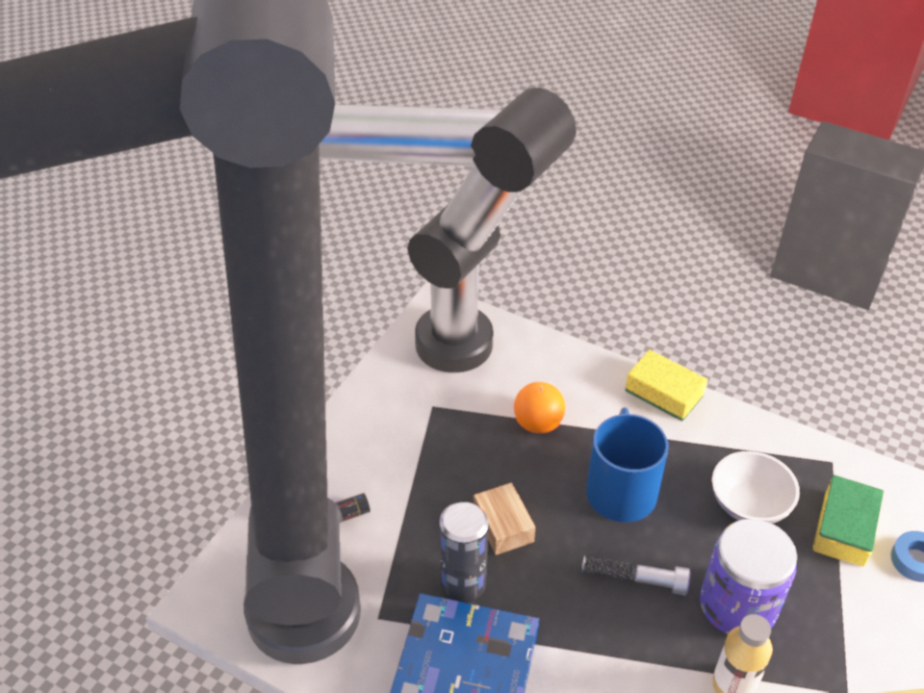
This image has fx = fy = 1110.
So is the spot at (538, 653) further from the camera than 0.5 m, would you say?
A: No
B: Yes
B
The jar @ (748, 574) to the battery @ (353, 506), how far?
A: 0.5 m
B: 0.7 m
A
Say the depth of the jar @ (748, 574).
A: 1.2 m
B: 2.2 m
A
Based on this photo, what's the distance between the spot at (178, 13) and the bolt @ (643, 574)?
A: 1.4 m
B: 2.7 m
B
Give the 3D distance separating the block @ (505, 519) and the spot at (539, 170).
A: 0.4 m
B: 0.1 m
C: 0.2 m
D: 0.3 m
A
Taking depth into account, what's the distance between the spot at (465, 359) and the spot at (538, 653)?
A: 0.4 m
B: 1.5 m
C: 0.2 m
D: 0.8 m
A
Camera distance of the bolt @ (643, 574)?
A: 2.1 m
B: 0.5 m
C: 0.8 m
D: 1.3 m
D
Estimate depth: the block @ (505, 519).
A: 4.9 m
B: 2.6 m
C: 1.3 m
C
